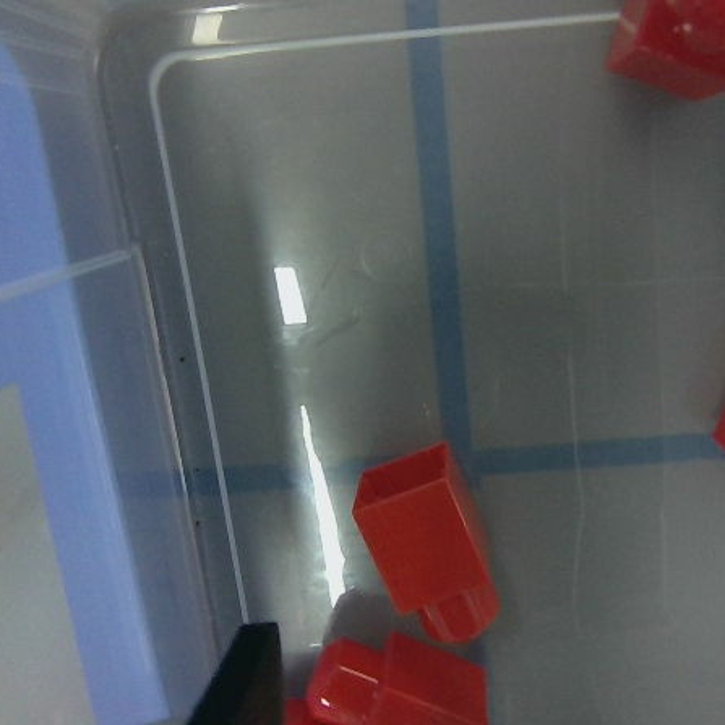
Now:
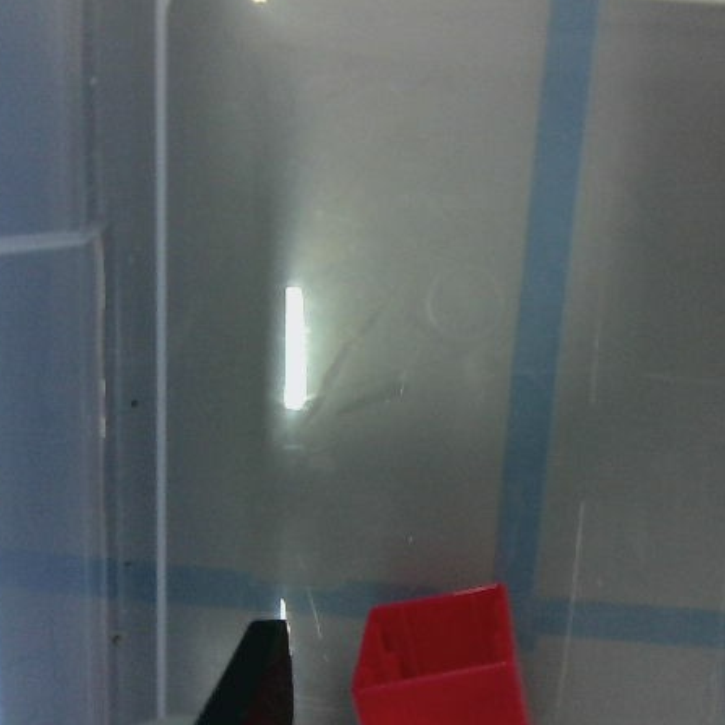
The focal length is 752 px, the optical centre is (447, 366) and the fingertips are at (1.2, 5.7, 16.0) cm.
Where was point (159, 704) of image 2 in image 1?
[235, 565]
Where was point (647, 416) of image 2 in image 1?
[525, 313]
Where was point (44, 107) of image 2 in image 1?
[90, 172]
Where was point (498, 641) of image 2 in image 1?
[442, 471]
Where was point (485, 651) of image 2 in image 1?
[432, 476]
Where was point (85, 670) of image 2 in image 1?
[181, 547]
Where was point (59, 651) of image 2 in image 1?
[163, 534]
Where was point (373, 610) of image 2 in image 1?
[365, 472]
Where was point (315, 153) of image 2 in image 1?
[270, 173]
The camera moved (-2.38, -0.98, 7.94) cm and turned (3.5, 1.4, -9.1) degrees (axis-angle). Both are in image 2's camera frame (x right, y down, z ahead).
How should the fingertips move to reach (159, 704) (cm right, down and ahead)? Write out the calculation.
Same point in image 1: (235, 565)
Lens distortion: small
Corrected for the turn = (235, 565) rotated by (-3.5, -1.4, 9.1) degrees = (178, 578)
Disparity in y = 578 - 704 = -126 px
Pixels from centre = 578 - 366 = 212 px
Depth = (focal length * move down - pixels from centre * move ahead) / disparity = (752 * (-0.98) - 212 * 7.94) / (-126) = (-736.96 - 1683.28) / (-126) = -2420.24 / (-126) = 19.2 cm
Right of the camera = (x - centre x) * depth / focal length = (159 - 447) * 19.2 / 752 = -7.4 cm
Down from the camera = (y - centre y) * depth / focal length = (704 - 366) * 19.2 / 752 = 8.6 cm
Offset = (right, down, depth) - fingertips = (-7.4, 8.6, 19.2) - (1.2, 5.7, 16.0) = (-8.6, 2.9, 3.2) cm
Would the fingertips close on that exact spot? no
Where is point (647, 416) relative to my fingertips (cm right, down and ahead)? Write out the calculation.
Same point in image 1: (525, 313)
Lens distortion: small
Corrected for the turn = (525, 313) rotated by (-3.5, -1.4, 9.1) degrees = (510, 370)
Disparity in x = 510 - 647 = -137 px
Pixels from centre = 510 - 447 = 63 px
Depth = (focal length * move right - pixels from centre * move ahead) / disparity = (752 * (-2.38) - 63 * 7.94) / (-137) = (-1789.76 - 500.22) / (-137) = -2289.98 / (-137) = 16.7 cm
Right of the camera = (x - centre x) * depth / focal length = (647 - 447) * 16.7 / 752 = 4.4 cm
Down from the camera = (y - centre y) * depth / focal length = (416 - 366) * 16.7 / 752 = 1.1 cm
Offset = (right, down, depth) - fingertips = (4.4, 1.1, 16.7) - (1.2, 5.7, 16.0) = (3.2, -4.6, 0.7) cm
Would the fingertips close on that exact spot? no
